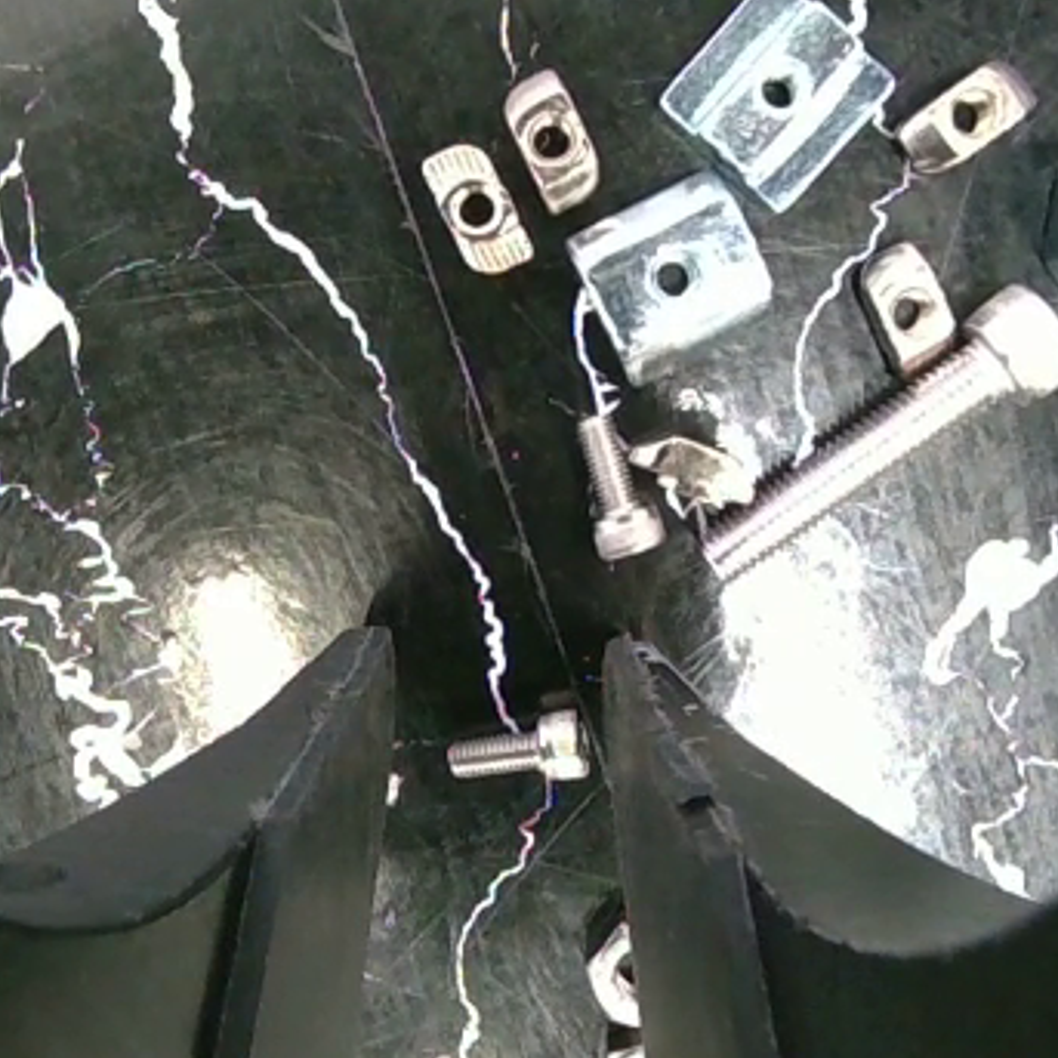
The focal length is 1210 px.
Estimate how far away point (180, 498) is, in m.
0.151
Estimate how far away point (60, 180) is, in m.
0.146
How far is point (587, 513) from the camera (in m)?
0.150
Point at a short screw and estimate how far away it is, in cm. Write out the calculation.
Position in the image: (627, 525)
Opposite edges: (599, 414), (634, 552)
Size in the image = √((634 − 599)² + (552 − 414)²) = 142 px
True size ≈ 1.7 cm
Distance = focal length × true size ÷ size in the image = 1210 × 1.7 ÷ 142 = 14.5 cm
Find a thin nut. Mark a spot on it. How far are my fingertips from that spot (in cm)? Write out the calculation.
Where the fingertips would meet: at (497, 676), depth ≈ 14.9 cm
Thin nut: at (470, 198), depth ≈ 14.4 cm
Forward = object depth − fingertip depth = 14.4 − 14.9 = -0.5 cm
Right of the fingertips ≈ -0.3 cm
Down from the fingertips ≈ -5.8 cm
Total distance = √(forward² + right² + down²) = √((-0.5)² + (-0.3)² + (-5.8)²) = 5.8 cm
